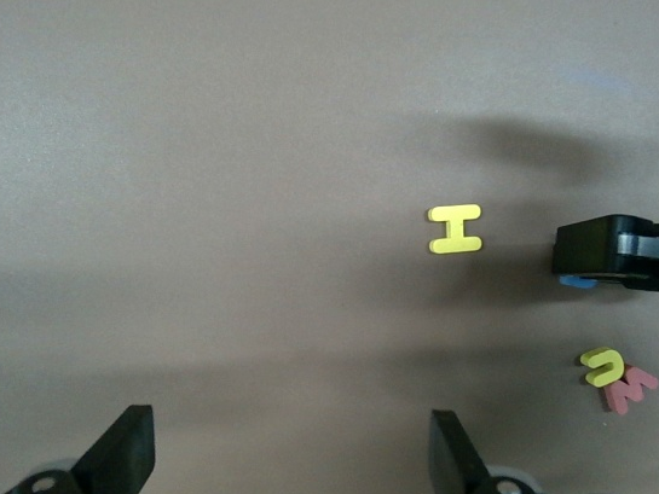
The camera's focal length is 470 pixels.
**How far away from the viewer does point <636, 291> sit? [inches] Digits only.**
12.7

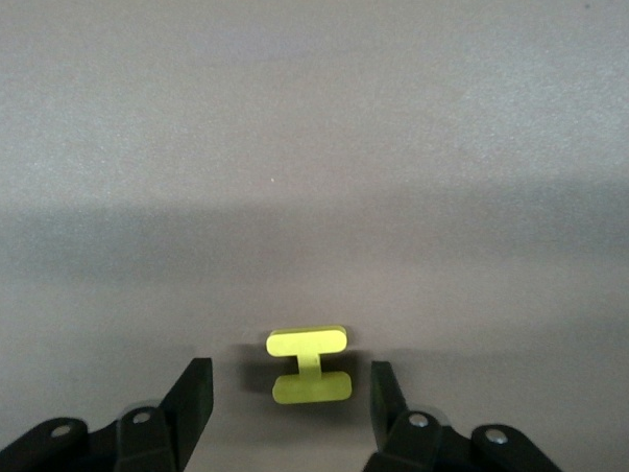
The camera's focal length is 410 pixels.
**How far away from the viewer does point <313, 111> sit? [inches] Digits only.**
6.1

